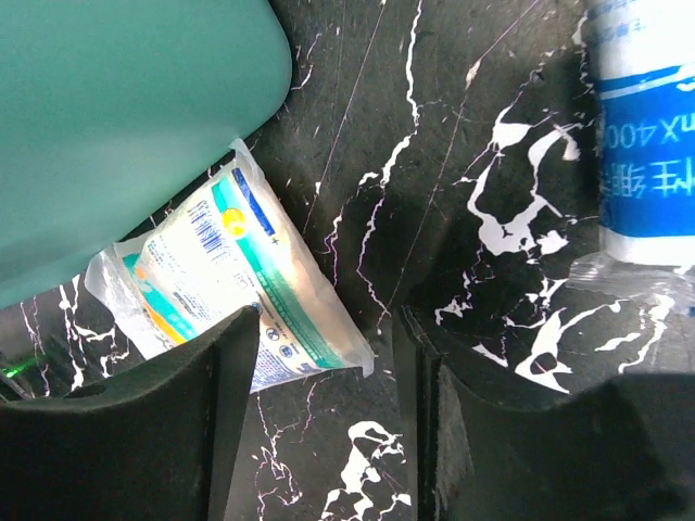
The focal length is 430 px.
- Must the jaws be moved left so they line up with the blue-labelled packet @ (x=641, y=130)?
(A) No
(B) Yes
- (A) No
